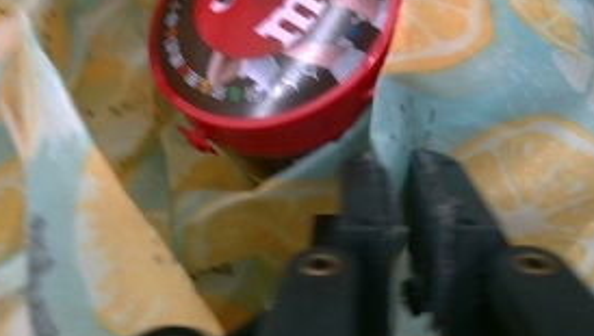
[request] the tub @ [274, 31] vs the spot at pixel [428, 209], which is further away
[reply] The tub @ [274, 31].
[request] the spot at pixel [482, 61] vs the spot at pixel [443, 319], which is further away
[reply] The spot at pixel [482, 61].
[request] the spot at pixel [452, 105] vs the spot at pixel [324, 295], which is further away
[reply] The spot at pixel [452, 105].
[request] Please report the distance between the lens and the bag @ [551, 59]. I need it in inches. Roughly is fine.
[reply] 4 in.
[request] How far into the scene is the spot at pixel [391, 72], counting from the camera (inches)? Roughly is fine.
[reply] 4 in.
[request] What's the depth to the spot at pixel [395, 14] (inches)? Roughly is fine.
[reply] 4 in.
